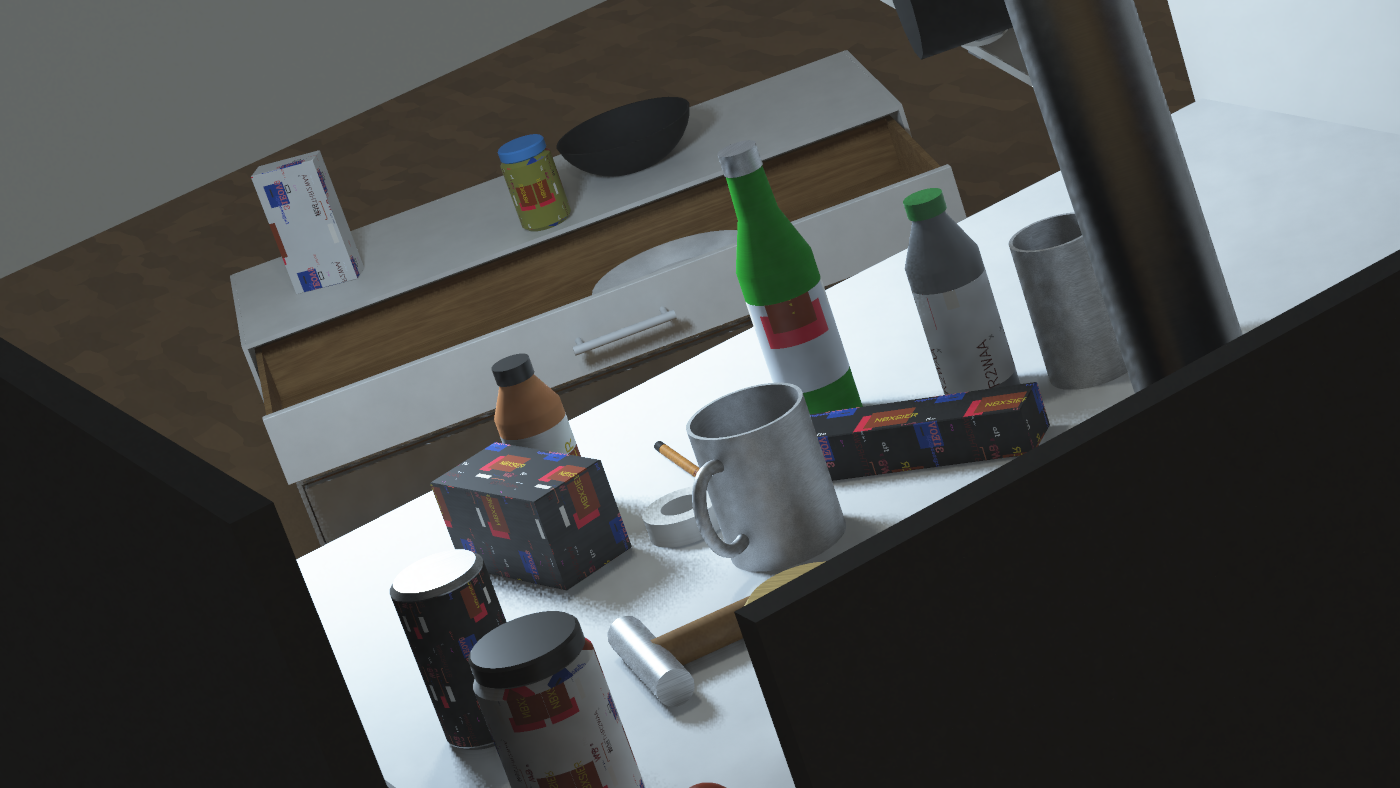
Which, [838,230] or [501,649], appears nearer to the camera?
[501,649]

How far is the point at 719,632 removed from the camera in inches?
88.73

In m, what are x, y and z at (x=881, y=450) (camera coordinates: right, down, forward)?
(0.132, 0.041, 2.441)

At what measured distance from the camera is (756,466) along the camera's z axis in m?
2.327

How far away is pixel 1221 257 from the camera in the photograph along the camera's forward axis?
2.629m

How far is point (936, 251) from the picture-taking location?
2461 millimetres

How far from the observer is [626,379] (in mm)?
4194

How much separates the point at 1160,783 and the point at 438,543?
1097 mm

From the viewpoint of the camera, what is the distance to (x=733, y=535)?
93.00 inches

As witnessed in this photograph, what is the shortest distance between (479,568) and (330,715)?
83.6 cm

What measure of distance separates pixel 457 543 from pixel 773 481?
0.308 metres

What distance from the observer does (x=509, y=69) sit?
683.9 cm

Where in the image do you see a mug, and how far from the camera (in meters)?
(763, 479), 2.330 meters

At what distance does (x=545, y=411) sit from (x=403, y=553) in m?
0.177

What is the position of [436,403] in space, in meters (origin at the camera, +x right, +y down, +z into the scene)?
(-0.306, 0.011, 3.887)

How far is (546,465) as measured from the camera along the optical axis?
8.102 feet

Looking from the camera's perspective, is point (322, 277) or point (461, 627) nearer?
point (461, 627)

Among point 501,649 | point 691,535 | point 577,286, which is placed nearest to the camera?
point 501,649
